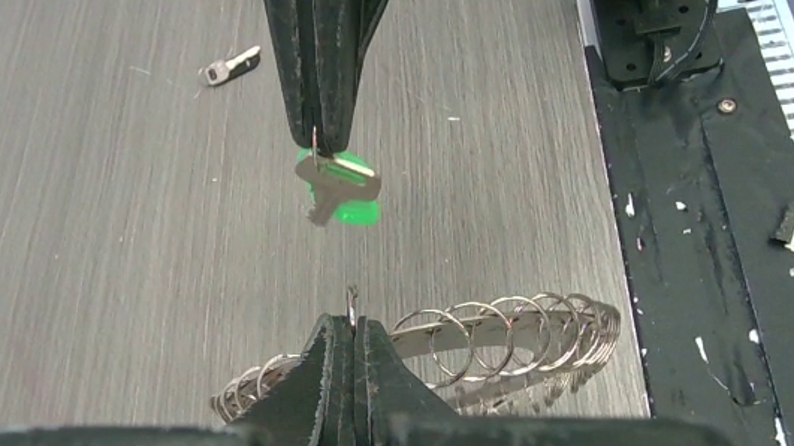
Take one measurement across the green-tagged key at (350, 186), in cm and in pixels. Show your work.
Actual size ≈ 2.0 cm
Edges: (307, 186), (380, 186)
Size in pixels = 380 - 307 = 73 px
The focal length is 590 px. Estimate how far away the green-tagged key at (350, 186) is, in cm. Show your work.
Depth = focal length × actual size / size in pixels = 590 × 2.0 / 73 = 16.2 cm
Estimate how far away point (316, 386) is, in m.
0.095
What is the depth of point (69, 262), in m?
0.482
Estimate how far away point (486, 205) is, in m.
0.391
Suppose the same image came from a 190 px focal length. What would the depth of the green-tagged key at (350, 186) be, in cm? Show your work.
Depth = focal length × actual size / size in pixels = 190 × 2.0 / 73 = 5.2 cm
